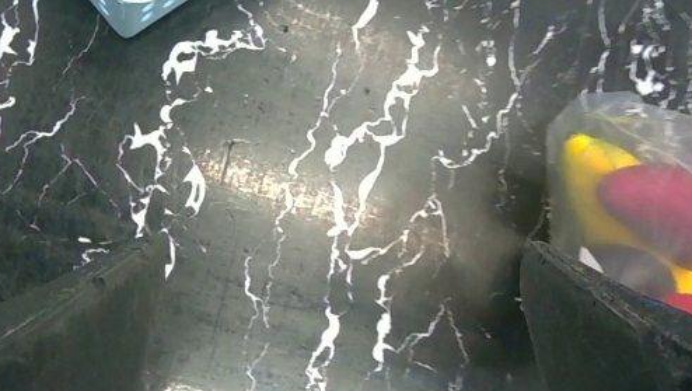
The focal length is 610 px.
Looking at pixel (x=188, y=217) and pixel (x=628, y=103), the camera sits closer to pixel (x=188, y=217).
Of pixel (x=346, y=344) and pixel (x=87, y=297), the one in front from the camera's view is pixel (x=87, y=297).
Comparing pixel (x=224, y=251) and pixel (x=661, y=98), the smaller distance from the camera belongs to pixel (x=224, y=251).
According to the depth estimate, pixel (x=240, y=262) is thirty-five centimetres from the camera.
